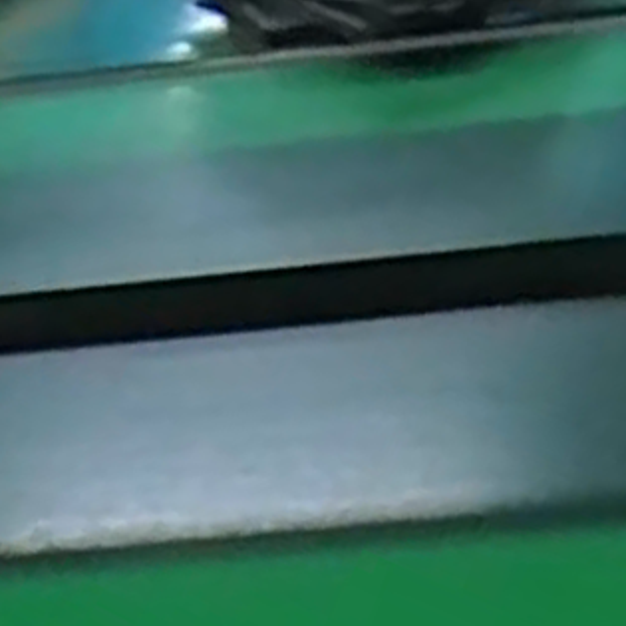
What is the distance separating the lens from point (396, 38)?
3.127ft

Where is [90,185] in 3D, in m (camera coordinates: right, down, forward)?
(-0.137, -0.078, 0.883)

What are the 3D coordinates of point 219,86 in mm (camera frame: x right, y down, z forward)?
(-61, -145, 940)

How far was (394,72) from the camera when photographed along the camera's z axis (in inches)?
38.04

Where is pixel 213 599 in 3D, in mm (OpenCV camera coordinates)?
(-35, 102, 508)

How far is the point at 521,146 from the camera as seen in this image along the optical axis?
1013mm

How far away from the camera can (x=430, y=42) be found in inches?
38.10

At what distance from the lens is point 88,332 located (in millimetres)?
677

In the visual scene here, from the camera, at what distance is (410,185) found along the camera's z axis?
95.1 cm

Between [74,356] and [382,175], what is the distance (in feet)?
1.043

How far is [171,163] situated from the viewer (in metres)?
0.890

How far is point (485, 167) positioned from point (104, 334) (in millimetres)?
406

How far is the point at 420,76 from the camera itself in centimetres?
96.6

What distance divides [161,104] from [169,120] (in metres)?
0.019

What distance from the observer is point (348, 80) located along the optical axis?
37.66 inches
